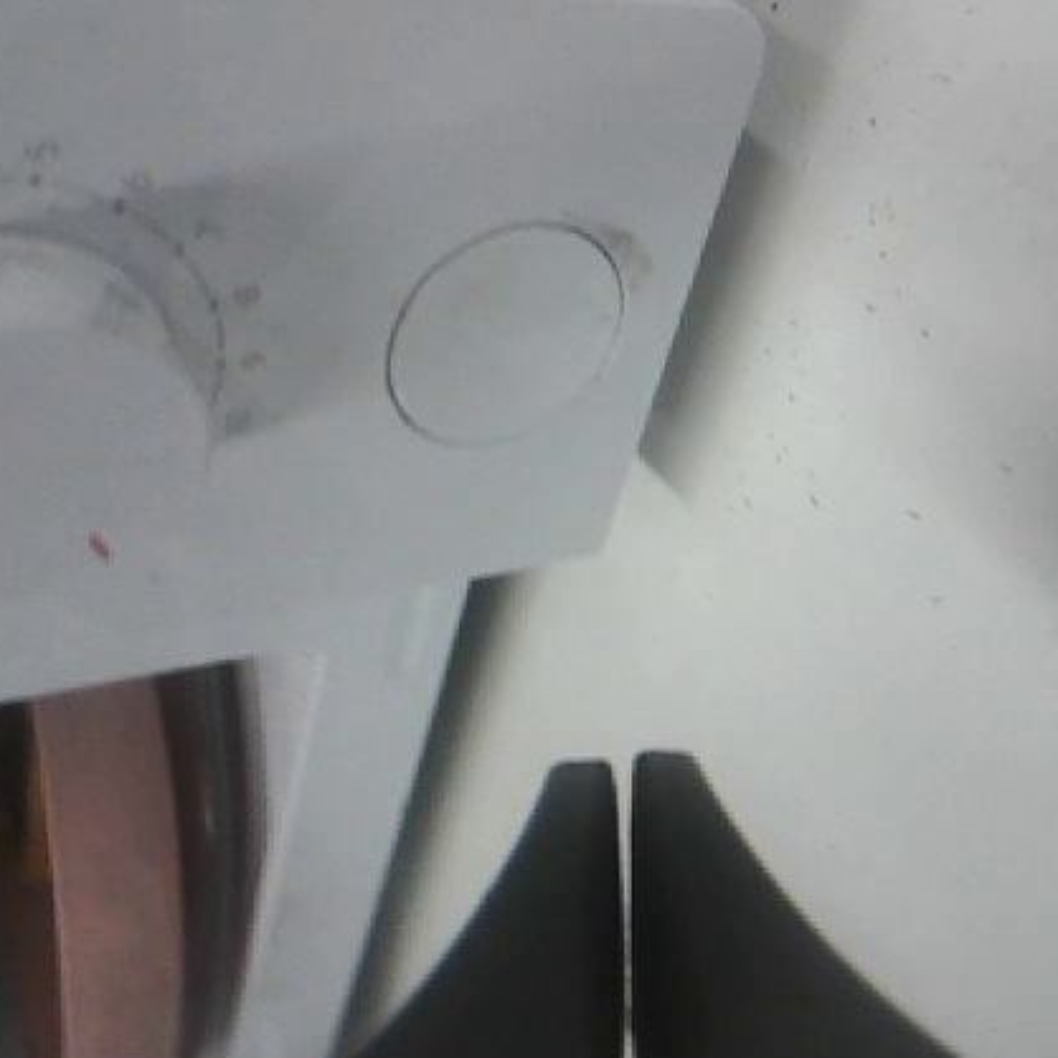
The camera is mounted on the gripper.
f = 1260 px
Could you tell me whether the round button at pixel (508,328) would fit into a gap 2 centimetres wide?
no
